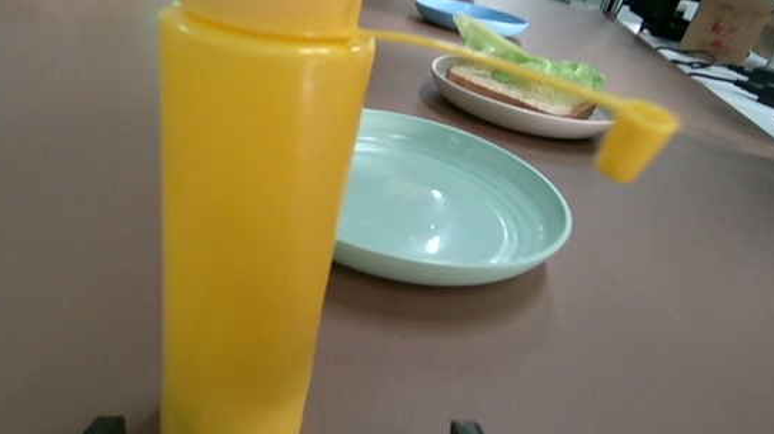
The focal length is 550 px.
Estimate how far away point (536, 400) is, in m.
0.226
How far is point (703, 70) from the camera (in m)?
1.039
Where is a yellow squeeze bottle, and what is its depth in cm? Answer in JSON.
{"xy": [266, 57], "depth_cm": 10.3}
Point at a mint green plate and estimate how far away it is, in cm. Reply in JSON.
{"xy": [444, 207], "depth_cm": 34.4}
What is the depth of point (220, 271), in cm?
13.1
